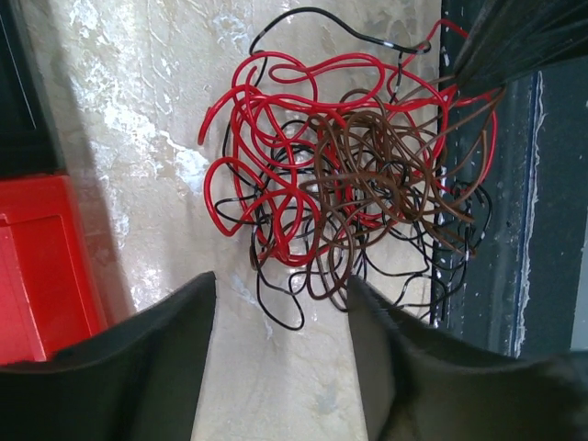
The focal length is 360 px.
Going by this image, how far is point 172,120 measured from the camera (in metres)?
0.175

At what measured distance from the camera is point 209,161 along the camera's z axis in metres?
0.182

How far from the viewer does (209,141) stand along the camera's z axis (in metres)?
0.180

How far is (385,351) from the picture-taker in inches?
3.36

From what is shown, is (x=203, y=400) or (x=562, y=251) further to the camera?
(x=562, y=251)

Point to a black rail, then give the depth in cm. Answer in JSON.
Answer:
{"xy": [551, 230], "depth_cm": 23.4}

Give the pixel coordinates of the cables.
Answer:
[350, 165]

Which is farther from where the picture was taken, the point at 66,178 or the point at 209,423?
the point at 209,423

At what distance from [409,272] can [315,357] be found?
7.7 centimetres

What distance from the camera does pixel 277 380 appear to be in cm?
21.1

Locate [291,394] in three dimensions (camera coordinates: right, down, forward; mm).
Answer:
(-5, 103, 215)

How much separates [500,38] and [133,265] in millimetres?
187

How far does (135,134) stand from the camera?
17.2 centimetres

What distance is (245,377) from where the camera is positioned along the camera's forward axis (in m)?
0.206

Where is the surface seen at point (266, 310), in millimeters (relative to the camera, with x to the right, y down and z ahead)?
(-19, 49, 202)

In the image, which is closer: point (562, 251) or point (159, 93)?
point (159, 93)

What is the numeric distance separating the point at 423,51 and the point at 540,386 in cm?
20.3

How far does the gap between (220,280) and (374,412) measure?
11.6 centimetres

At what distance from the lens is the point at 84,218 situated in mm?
172
